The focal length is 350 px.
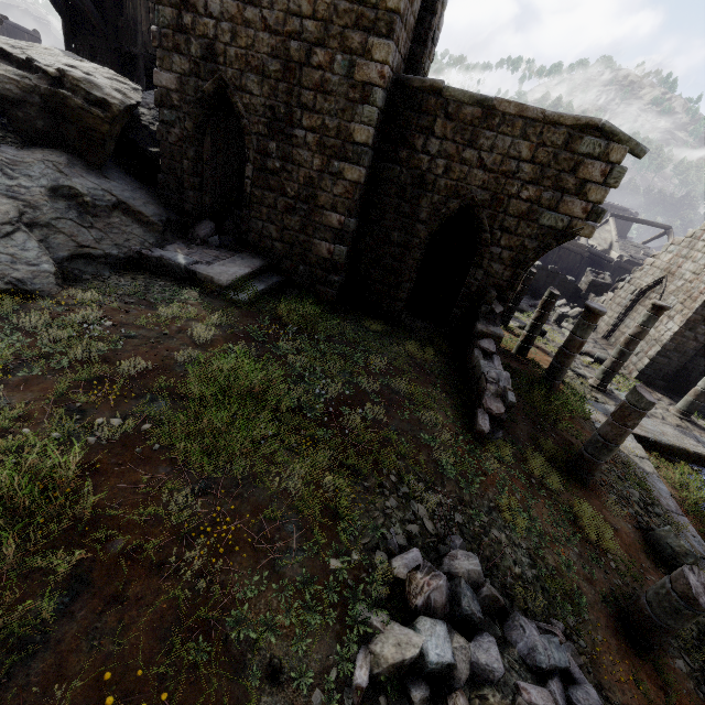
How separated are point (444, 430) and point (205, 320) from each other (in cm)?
543

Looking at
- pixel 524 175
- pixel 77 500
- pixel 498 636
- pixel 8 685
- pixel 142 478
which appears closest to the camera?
pixel 8 685

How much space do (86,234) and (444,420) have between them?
9149 millimetres

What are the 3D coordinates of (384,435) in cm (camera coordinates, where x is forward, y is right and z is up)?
(639, 59, -151)

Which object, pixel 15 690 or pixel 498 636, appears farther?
pixel 498 636

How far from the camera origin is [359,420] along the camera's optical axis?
622 centimetres

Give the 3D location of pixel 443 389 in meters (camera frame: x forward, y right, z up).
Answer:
(8.77, 2.26, -0.92)

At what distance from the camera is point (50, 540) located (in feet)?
10.4

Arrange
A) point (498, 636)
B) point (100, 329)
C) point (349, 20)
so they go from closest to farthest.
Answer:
1. point (498, 636)
2. point (100, 329)
3. point (349, 20)

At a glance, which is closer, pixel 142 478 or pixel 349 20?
pixel 142 478

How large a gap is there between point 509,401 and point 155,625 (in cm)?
703

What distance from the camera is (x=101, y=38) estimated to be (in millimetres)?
18172

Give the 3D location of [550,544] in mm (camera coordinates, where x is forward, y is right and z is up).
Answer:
(6207, 3482, -3385)

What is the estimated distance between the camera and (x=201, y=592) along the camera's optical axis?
335cm

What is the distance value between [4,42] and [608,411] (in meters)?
22.1

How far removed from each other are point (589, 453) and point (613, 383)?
31.5 ft

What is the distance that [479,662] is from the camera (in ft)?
12.5

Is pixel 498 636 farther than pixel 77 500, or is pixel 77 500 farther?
pixel 498 636

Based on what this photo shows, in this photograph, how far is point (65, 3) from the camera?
58.0ft

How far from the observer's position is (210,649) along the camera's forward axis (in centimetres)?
310

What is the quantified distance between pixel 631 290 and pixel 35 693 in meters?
25.4

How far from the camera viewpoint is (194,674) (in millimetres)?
2963

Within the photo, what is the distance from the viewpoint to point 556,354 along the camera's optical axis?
35.9 ft
